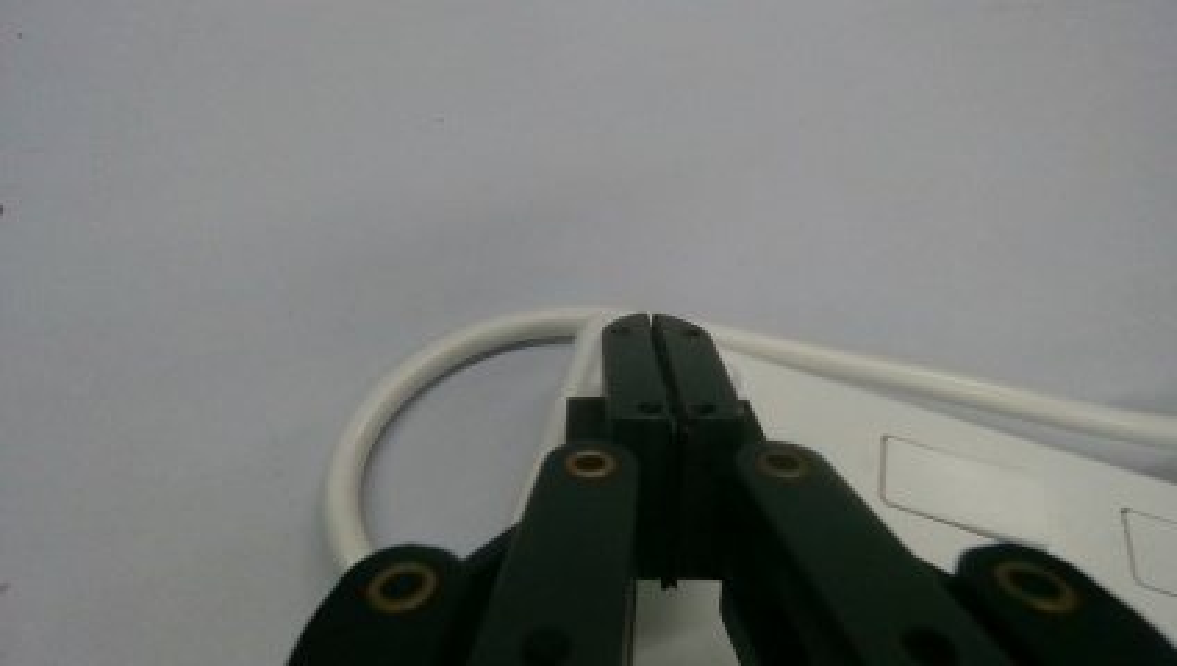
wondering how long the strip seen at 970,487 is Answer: around 3.1 centimetres
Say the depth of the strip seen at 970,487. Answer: around 11.1 centimetres
